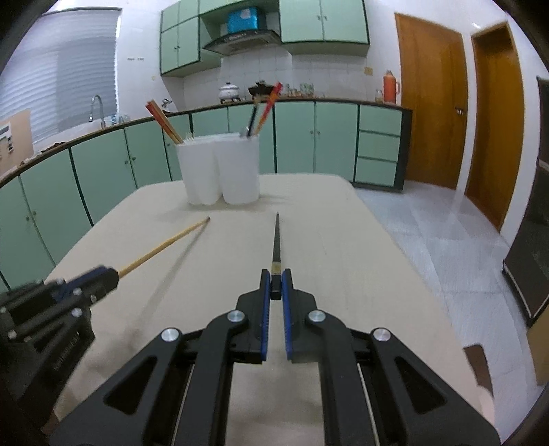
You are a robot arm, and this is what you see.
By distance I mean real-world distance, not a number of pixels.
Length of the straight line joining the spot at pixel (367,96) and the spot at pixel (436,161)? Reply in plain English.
Somewhere around 42.6 in.

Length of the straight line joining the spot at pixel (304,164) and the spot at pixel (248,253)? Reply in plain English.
Somewhere around 67.9 in.

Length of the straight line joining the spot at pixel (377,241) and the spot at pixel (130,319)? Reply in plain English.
Somewhere around 12.5 in.

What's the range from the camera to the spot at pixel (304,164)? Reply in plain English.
That's 73.1 in.

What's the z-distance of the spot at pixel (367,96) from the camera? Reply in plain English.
About 69.3 in from the camera.

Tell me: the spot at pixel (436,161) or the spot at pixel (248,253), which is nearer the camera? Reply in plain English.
The spot at pixel (248,253) is in front.

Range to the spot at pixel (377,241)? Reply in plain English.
It's about 10.5 in away.

